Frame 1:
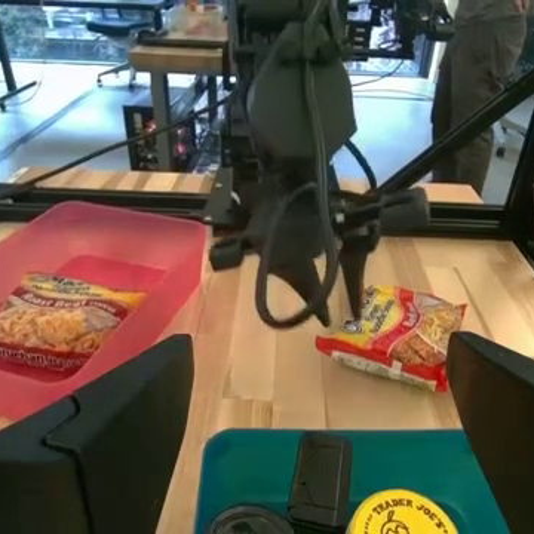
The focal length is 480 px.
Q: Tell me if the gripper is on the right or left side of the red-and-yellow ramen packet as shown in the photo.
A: Left
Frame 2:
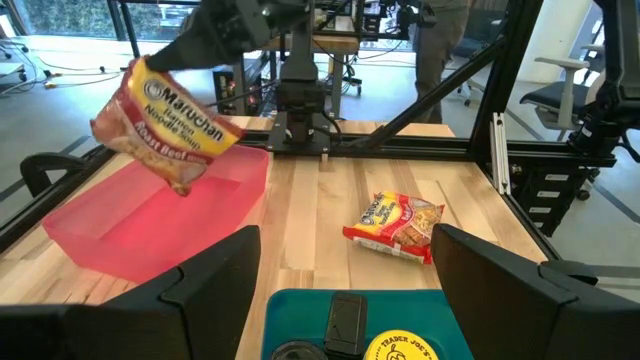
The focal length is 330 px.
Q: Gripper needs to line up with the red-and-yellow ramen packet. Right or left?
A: Left
